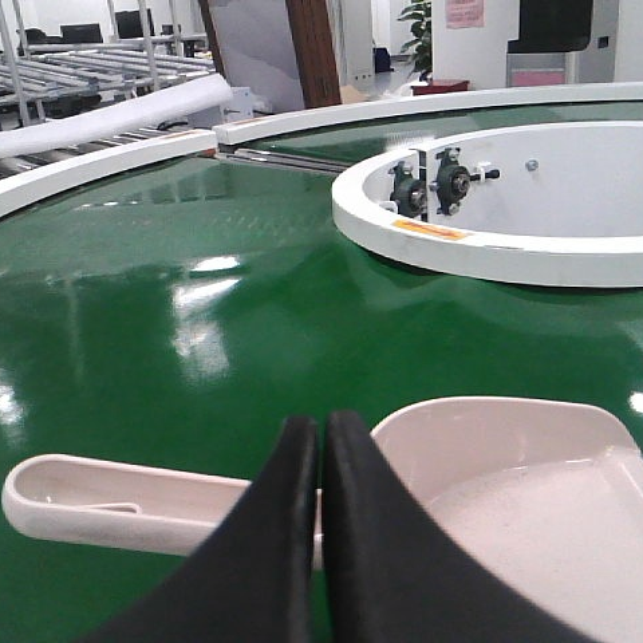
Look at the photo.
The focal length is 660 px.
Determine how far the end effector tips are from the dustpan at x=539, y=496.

25.2 centimetres

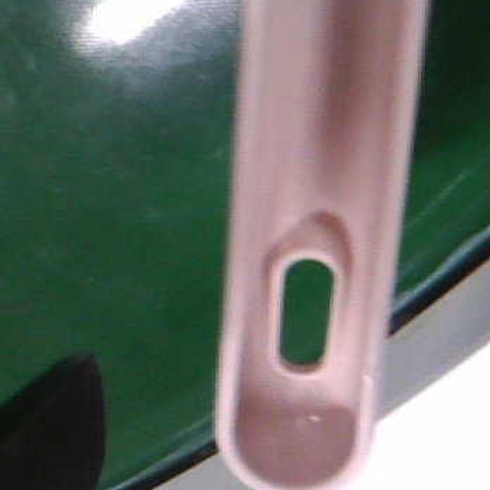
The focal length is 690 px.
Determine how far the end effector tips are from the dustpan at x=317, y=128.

4.8 centimetres

